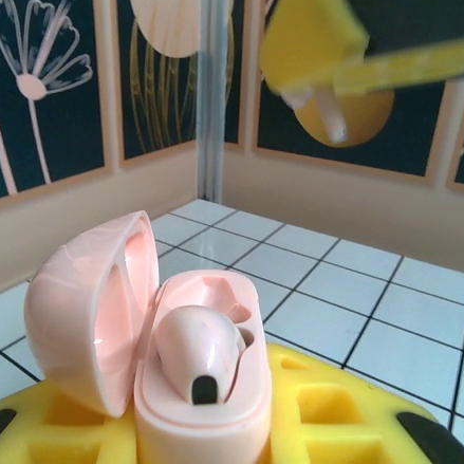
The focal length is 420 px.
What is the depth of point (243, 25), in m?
0.772
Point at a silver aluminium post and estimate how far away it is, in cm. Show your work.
Position in the image: (211, 63)
Endpoints: (197, 79), (227, 80)
Apparent size = √((227 - 197)² + (80 - 79)²) = 30 px
Physical size ≈ 5.8 cm
Depth = focal length × physical size / apparent size = 420 × 5.8 / 30 = 81.2 cm
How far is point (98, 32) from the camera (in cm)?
60.6
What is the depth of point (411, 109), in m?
0.653
